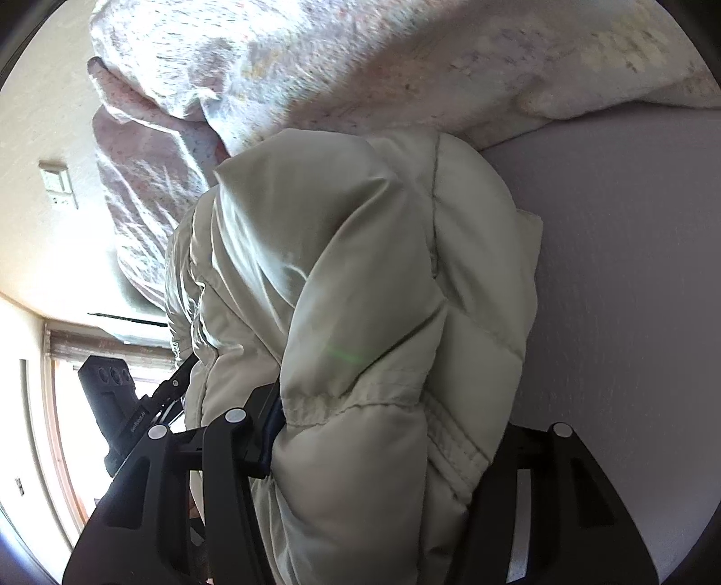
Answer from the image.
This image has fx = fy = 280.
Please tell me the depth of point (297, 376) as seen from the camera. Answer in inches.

3.1 inches.

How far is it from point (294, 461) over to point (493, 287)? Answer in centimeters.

8.2 centimeters.

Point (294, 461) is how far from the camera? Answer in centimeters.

6.8 centimeters.

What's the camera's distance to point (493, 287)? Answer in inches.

3.3 inches.

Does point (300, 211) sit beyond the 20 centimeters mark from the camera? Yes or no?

No.

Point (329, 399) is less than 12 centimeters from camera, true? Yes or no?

Yes.

